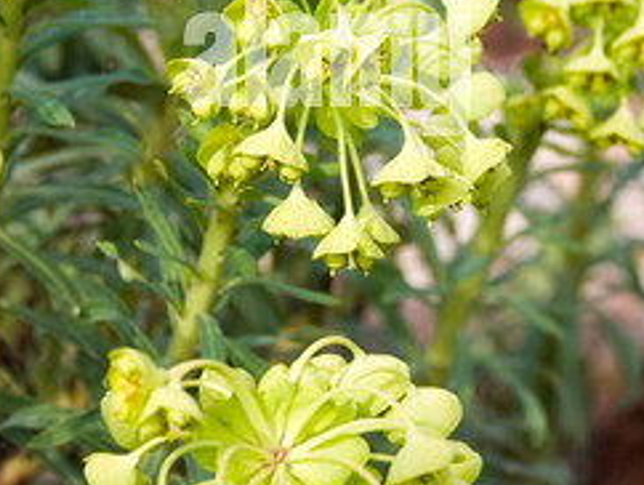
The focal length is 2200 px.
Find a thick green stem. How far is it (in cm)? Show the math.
Location: (485, 257)
Edges: (432, 374), (538, 126)
Apparent size = √((538 - 432)² + (374 - 126)²) = 270 px
Actual size ≈ 8.8 cm
Distance = focal length × actual size / apparent size = 2200 × 8.8 / 270 = 71.7 cm
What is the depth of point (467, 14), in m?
0.528
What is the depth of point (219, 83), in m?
0.514
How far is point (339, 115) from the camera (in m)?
0.526
